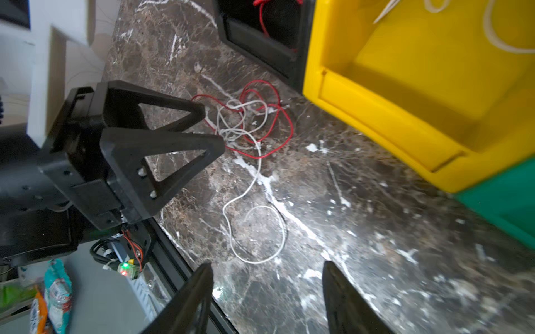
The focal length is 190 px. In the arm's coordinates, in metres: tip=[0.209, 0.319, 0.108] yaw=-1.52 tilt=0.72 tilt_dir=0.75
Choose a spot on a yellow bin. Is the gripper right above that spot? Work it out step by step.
Yellow bin: pixel (413, 77)
Where the gripper would land: (317, 228)
Gap right in the picture ~ 0.076 m
Gap up in the picture ~ 0.119 m
Picture right, in the arm's axes = (cos(yaw), sin(yaw)) = (cos(-1.52), sin(-1.52)) = (0.051, -0.999)
Picture up, in the arm's axes = (-sin(yaw), cos(yaw)) = (0.999, 0.051)
Move = gap right * picture right + gap up * picture up = 0.076 * (0.051, -0.999) + 0.119 * (0.999, 0.051) = (0.123, -0.070) m
New position = tip + move = (0.209, 0.319) + (0.123, -0.070) = (0.332, 0.249) m
Length of the move = sqrt(0.123**2 + (-0.070)**2) = 0.142 m
Lined up (within 0.02 m)? 0.142 >= 0.02, so no
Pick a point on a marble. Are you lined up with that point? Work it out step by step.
Marble: pixel (443, 275)
Where the gripper would land: (317, 228)
Gap right in the picture ~ 0.090 m
Gap up in the picture ~ -0.020 m
Picture right, in the arm's axes = (cos(yaw), sin(yaw)) = (cos(-1.52), sin(-1.52)) = (0.051, -0.999)
Picture up, in the arm's axes = (-sin(yaw), cos(yaw)) = (0.999, 0.051)
Move = gap right * picture right + gap up * picture up = 0.090 * (0.051, -0.999) + (-0.020) * (0.999, 0.051) = (-0.015, -0.091) m
New position = tip + move = (0.209, 0.319) + (-0.015, -0.091) = (0.194, 0.228) m
Length of the move = sqrt((-0.015)**2 + (-0.091)**2) = 0.092 m
Lined up (within 0.02 m)? 0.092 >= 0.02, so no
